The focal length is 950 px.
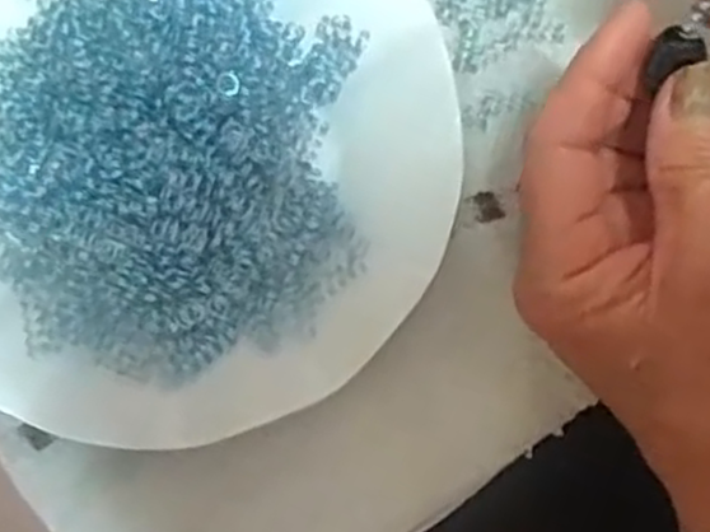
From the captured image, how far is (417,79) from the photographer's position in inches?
12.48

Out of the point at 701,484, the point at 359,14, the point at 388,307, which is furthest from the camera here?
the point at 359,14

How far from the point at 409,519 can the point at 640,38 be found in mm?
160

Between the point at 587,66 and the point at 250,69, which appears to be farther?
the point at 250,69

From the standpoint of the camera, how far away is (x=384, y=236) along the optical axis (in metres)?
0.30

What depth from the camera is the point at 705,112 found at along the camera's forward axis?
0.26 m

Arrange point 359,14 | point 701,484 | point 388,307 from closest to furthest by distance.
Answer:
point 701,484 < point 388,307 < point 359,14

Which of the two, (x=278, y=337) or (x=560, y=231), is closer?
(x=560, y=231)

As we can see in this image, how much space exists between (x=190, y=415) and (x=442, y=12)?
16.5 cm

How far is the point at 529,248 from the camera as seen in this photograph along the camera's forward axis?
26.5 centimetres

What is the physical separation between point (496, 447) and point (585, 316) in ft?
0.22

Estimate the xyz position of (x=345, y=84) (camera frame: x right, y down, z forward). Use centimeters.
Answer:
(-0.3, -6.2, 32.5)

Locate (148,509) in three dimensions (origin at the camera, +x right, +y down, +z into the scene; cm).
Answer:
(-6.4, 7.6, 30.0)

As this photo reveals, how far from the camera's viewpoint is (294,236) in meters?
0.31

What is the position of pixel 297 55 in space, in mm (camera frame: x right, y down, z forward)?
(-19, -72, 328)

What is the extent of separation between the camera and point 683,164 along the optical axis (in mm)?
257

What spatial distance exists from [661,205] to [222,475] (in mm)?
157

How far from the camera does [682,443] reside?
0.25 m

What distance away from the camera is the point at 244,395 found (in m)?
0.29

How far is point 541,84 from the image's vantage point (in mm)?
331

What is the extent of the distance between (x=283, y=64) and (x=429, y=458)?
0.14m

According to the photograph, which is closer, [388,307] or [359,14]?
[388,307]
